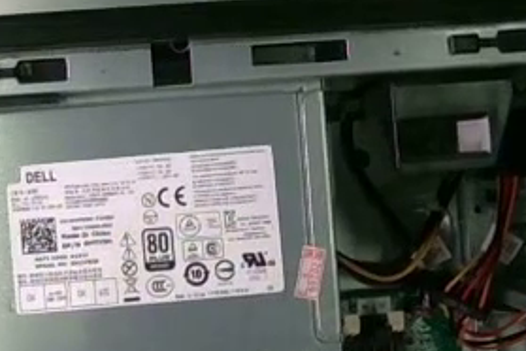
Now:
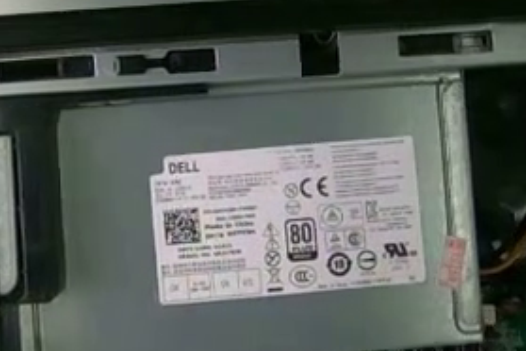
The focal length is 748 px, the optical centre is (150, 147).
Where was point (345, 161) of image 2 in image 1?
[204, 170]
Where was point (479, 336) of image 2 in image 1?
[340, 346]
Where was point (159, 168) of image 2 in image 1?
[16, 178]
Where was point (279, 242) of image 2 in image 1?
[136, 252]
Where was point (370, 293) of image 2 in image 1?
[228, 303]
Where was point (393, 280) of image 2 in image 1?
[251, 290]
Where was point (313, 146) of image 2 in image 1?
[172, 155]
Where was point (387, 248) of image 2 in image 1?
[245, 257]
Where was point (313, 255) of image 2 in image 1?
[171, 265]
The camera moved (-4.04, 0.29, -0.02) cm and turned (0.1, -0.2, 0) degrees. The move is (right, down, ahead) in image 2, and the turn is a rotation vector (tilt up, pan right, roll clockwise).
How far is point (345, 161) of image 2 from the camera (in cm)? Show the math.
Same point in image 1: (204, 170)
Lens distortion: small
With the camera's turn undone = (204, 170) rotated by (-0.1, 0.2, 0) degrees = (207, 171)
Disparity in x = 207 - 345 = -138 px
Pixels from centre = 207 - 150 = 57 px
Depth = (focal length * move right - pixels from centre * move ahead) / disparity = (748 * (-4.04) - 57 * (-0.02)) / (-138) = (-3021.92 - (-1.14)) / (-138) = -3020.78 / (-138) = 21.9 cm
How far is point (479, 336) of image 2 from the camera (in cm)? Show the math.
Same point in image 1: (340, 346)
Lens distortion: small
With the camera's turn undone = (340, 346) rotated by (-0.1, 0.2, 0) degrees = (343, 348)
Disparity in x = 343 - 479 = -136 px
Pixels from centre = 343 - 150 = 193 px
Depth = (focal length * move right - pixels from centre * move ahead) / disparity = (748 * (-4.04) - 193 * (-0.02)) / (-136) = (-3021.92 - (-3.86)) / (-136) = -3018.06 / (-136) = 22.2 cm
